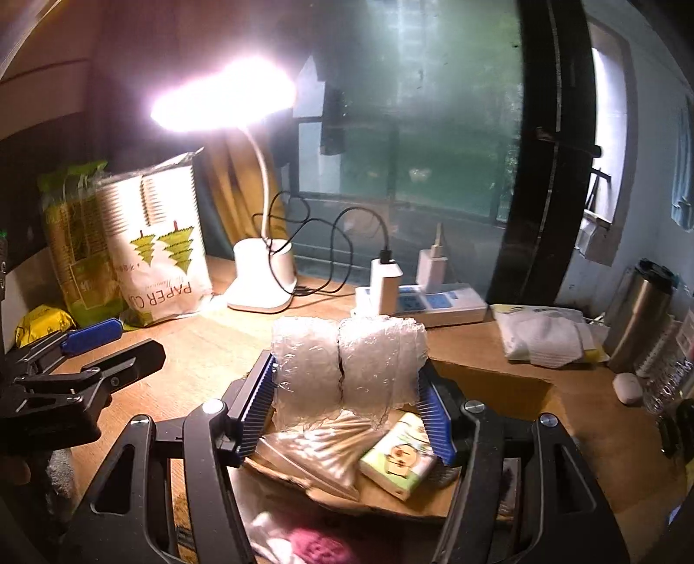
At which pixel can you see a white pouch, and how far away, in centimetres? Format: JSON Answer: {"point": [542, 334], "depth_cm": 28.2}
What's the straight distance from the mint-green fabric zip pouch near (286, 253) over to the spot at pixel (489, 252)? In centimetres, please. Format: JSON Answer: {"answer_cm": null}
Find an open cardboard box and give the pixel. Format: JSON Answer: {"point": [490, 378]}
Point to a small green tissue pack, then give the depth in centimetres. Format: JSON Answer: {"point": [399, 460], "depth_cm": 16.9}
I want to know how far the spot at pixel (320, 388) is from the spot at pixel (355, 379). In centimetres, please. Format: JSON Answer: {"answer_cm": 1.5}
